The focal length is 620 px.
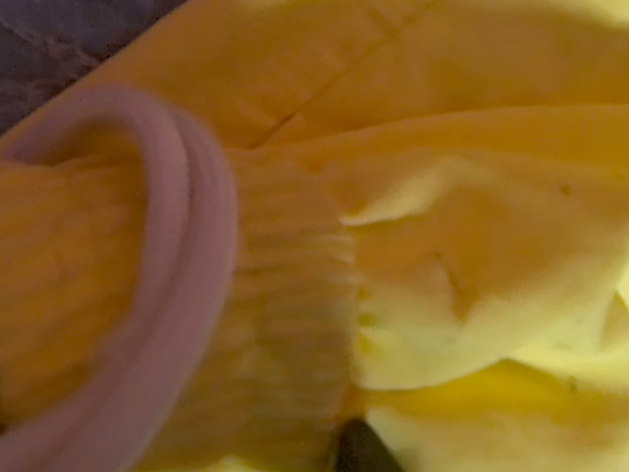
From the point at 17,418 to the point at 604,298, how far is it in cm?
9.7

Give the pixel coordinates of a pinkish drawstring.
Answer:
[188,227]

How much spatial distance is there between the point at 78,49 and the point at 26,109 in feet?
0.040

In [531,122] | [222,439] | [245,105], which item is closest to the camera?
[222,439]

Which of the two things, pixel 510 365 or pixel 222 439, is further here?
pixel 510 365

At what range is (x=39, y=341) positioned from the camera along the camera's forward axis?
6.6 centimetres

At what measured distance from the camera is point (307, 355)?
0.268 feet

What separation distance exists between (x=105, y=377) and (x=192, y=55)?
51 mm

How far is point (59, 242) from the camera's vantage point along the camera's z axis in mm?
68

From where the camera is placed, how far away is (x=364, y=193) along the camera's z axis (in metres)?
0.102

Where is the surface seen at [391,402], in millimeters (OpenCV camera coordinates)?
(10, 22, 104)

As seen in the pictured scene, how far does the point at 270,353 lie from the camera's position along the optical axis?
0.079 meters

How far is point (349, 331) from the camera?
85 mm

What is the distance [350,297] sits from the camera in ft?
0.277

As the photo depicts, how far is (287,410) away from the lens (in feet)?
0.270

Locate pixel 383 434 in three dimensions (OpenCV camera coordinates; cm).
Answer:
(0.8, 2.6, 10.1)
